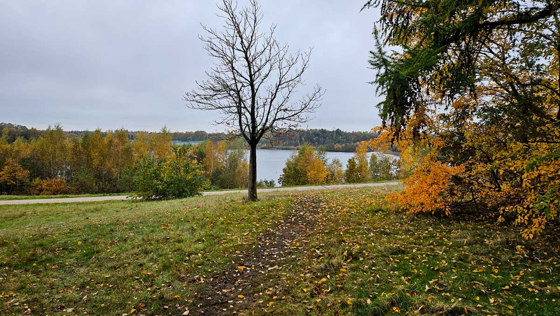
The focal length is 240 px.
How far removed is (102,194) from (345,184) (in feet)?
60.4

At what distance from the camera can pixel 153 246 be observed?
5641 mm

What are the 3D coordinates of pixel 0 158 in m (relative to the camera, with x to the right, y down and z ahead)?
(-36.03, 0.03, 31.47)

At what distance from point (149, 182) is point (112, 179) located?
28.0 m

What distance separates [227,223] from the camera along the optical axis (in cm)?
739

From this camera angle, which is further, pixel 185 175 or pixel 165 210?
pixel 185 175

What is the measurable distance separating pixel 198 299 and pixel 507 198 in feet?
24.0

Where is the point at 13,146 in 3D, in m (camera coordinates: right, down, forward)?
(-37.55, -1.61, 34.41)

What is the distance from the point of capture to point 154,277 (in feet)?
14.5

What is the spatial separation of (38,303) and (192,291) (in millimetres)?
2131

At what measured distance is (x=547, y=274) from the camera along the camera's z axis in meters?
3.56

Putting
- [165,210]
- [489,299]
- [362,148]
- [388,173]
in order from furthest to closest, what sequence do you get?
1. [388,173]
2. [165,210]
3. [362,148]
4. [489,299]

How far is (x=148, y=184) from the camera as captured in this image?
45.9 feet

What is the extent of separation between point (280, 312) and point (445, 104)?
5.57 metres

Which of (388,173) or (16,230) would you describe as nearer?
(16,230)

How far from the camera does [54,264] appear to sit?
15.5 ft

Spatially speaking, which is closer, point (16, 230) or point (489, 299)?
point (489, 299)

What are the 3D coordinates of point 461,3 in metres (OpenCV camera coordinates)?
(2.41, -2.04, 3.24)

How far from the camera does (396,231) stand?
6043 mm

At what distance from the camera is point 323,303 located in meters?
3.57

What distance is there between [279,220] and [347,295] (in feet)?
14.4

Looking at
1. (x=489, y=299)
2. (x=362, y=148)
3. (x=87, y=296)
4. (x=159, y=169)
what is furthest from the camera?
(x=159, y=169)

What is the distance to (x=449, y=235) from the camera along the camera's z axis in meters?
5.38
